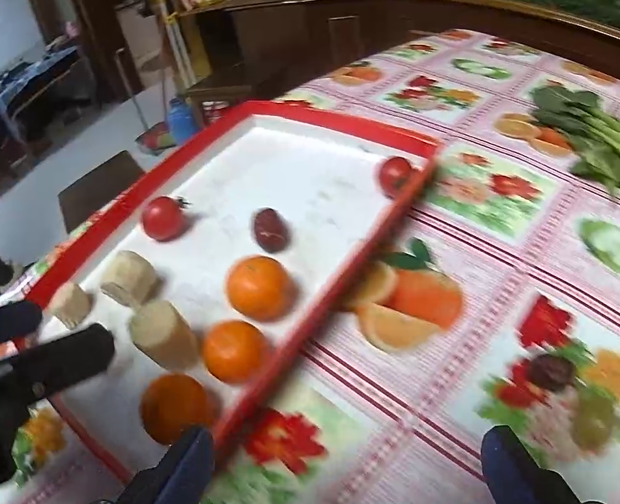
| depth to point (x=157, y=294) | 25.5 cm |
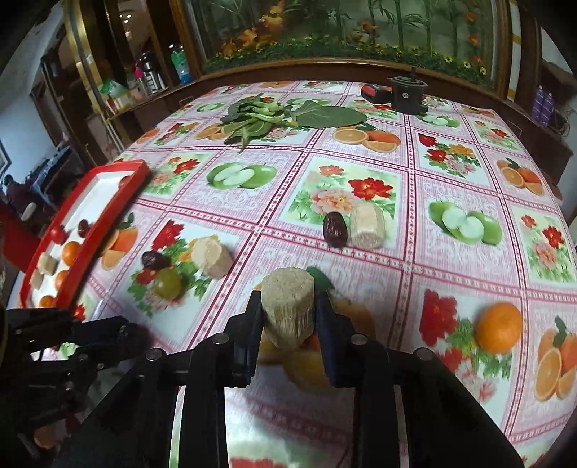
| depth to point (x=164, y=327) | 14.1 cm |
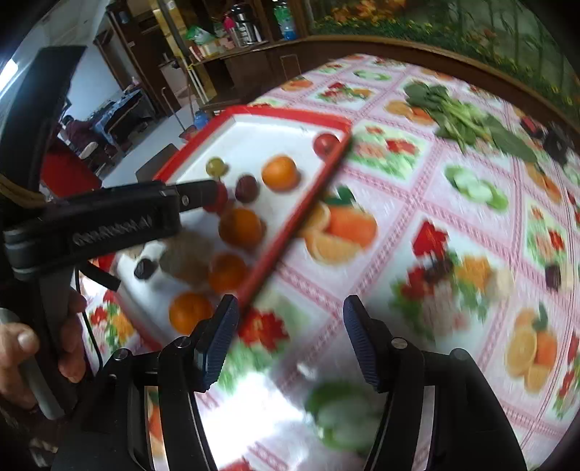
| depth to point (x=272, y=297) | 16.9 cm |
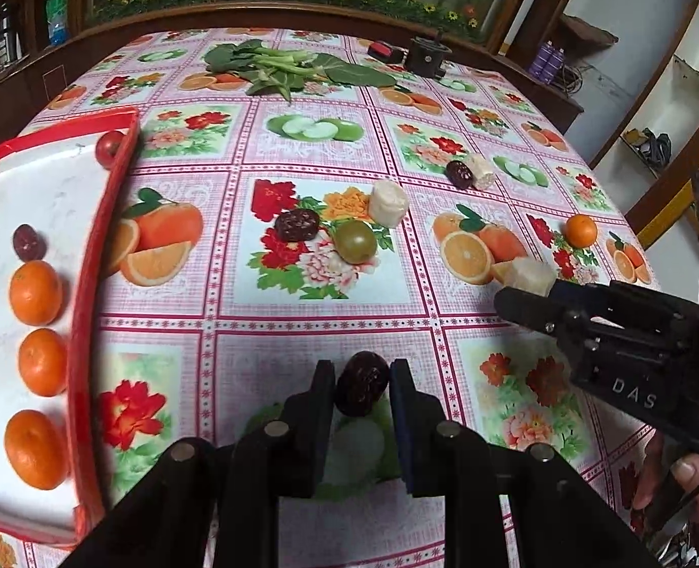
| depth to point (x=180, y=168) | 19.5 cm |
